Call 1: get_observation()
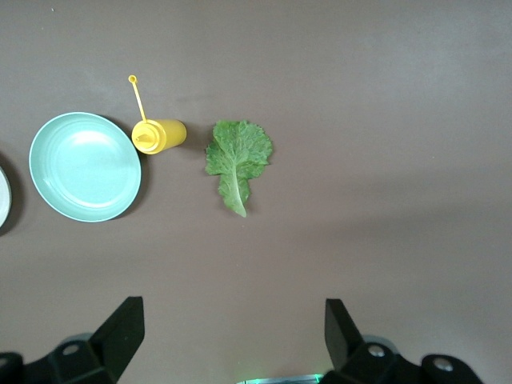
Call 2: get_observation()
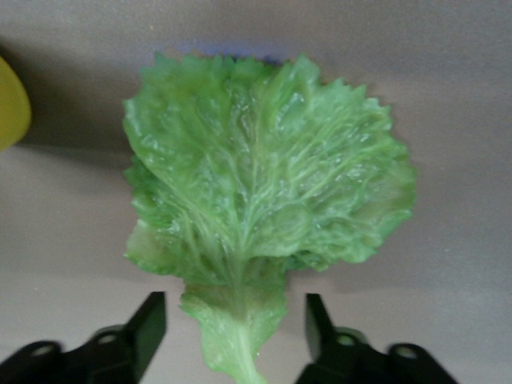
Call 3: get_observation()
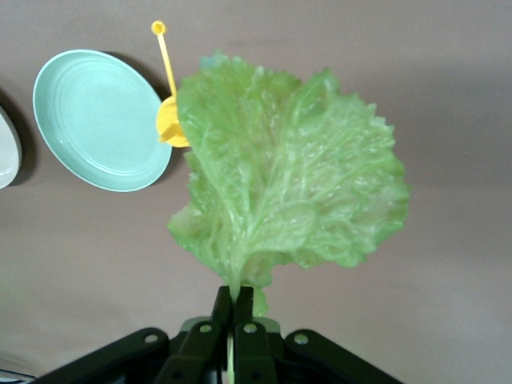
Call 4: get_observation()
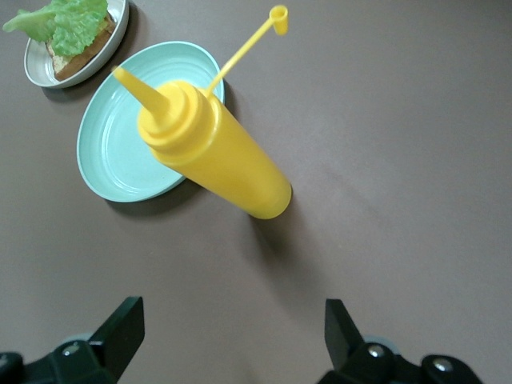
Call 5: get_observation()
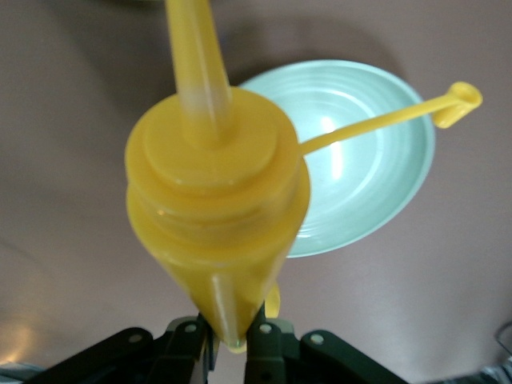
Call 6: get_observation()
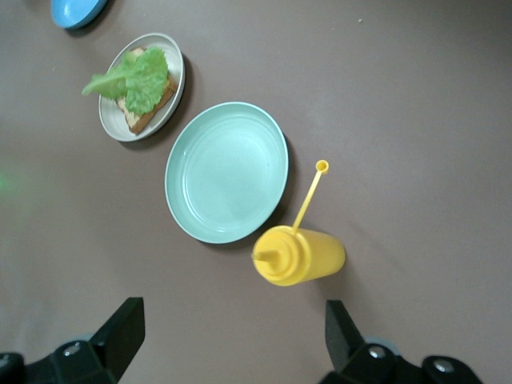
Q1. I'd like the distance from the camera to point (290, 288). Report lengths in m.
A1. 0.379 meters

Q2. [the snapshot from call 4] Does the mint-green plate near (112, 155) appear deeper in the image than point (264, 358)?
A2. Yep

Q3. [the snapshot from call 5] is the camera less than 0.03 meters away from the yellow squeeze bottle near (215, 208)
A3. Nope

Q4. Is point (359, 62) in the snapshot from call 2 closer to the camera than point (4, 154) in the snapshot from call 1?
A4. Yep

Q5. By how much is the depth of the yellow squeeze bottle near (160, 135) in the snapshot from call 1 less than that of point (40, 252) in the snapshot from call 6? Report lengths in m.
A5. 0.195 meters

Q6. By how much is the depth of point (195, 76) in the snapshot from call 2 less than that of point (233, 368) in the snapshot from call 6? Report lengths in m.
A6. 0.289 meters

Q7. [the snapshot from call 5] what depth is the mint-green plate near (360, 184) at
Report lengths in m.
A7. 0.286 meters

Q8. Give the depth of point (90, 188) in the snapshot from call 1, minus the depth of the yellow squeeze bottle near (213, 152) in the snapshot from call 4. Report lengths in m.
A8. 0.414 meters

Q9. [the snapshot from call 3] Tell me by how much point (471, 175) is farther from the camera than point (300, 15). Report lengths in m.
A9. 0.060 meters

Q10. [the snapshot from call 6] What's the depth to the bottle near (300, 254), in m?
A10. 0.234 meters

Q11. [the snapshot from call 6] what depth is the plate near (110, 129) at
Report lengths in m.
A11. 0.554 meters

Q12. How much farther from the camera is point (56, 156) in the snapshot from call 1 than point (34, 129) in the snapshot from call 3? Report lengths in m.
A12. 0.091 meters

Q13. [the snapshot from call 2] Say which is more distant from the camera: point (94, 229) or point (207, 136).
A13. Point (94, 229)

